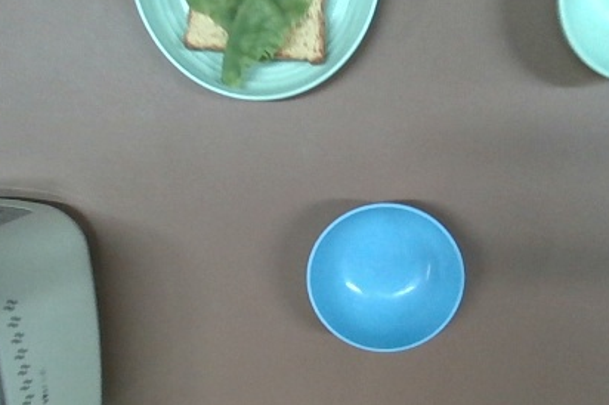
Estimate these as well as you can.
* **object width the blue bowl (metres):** 0.139
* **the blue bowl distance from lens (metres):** 0.543
